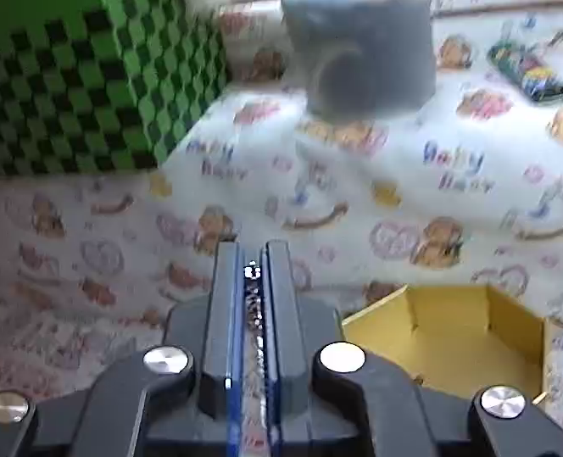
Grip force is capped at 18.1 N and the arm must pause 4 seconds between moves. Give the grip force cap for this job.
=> 18.1 N
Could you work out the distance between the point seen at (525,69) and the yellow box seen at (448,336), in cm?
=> Roughly 16.5 centimeters
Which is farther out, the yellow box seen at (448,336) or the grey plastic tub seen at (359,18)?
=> The yellow box
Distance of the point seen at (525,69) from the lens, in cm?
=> Roughly 25.8 centimeters
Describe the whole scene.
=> A dark gripper reaches in from the bottom over a white cloth printed with colourful baby-themed pictures. A green and black checkered box is at the upper left, a greyish translucent container is at the top, and a yellow many-sided container is at the lower right. A small colourful item lies near the upper right edge.
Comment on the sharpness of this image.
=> The image is somewhat soft and blurry, with little fine detail.
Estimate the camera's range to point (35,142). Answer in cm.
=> Roughly 28.3 centimeters
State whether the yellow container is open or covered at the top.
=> Open at the top
